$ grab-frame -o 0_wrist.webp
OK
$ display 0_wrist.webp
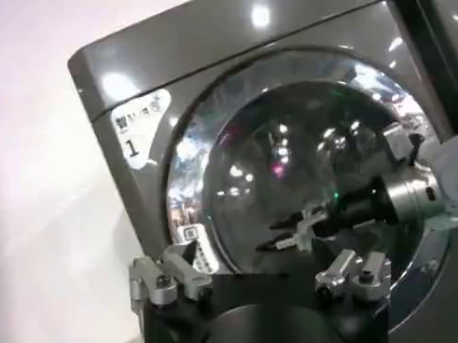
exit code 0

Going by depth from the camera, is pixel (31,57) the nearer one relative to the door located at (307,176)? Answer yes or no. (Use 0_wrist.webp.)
No
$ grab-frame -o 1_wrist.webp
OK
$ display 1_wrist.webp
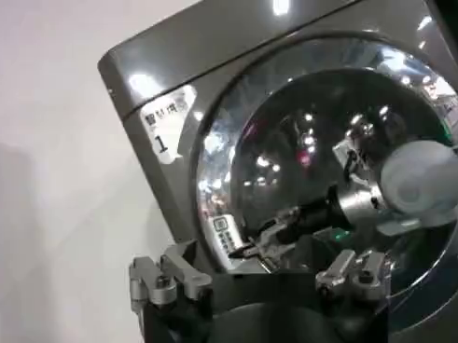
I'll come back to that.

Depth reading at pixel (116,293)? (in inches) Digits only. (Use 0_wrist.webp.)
49.9
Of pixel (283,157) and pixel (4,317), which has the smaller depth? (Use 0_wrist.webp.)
pixel (283,157)
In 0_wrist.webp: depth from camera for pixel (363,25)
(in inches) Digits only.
25.3
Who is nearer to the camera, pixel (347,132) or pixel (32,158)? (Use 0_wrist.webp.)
pixel (347,132)
